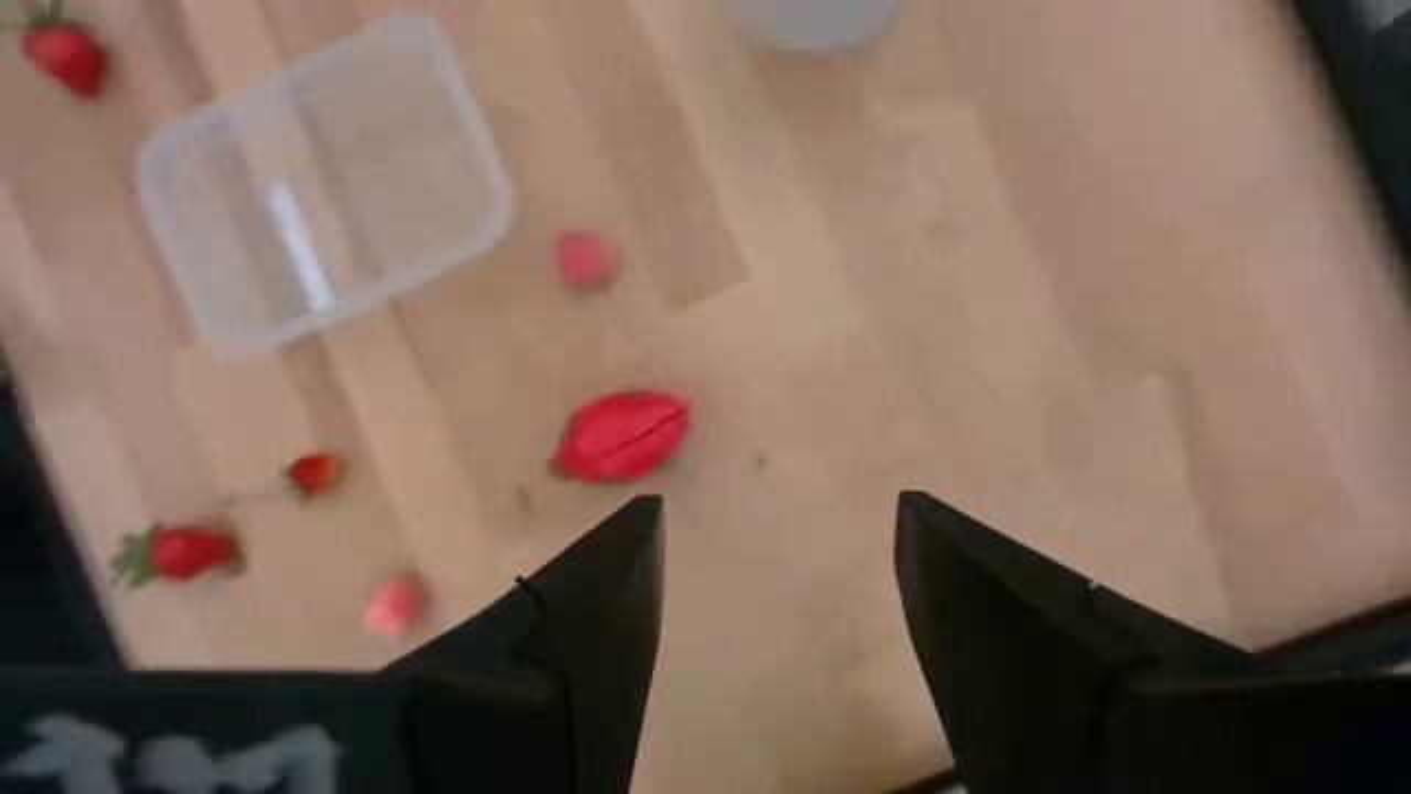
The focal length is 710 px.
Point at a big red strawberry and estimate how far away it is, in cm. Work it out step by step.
Location: (622, 433)
Edge pixels: (561, 437), (684, 437)
Size in the image = 684 - 561 = 123 px
Actual size ≈ 6.1 cm
Depth = focal length × actual size / size in the image = 710 × 6.1 / 123 = 35.2 cm
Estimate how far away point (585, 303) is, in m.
0.386
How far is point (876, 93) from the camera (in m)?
0.370
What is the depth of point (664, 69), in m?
0.379
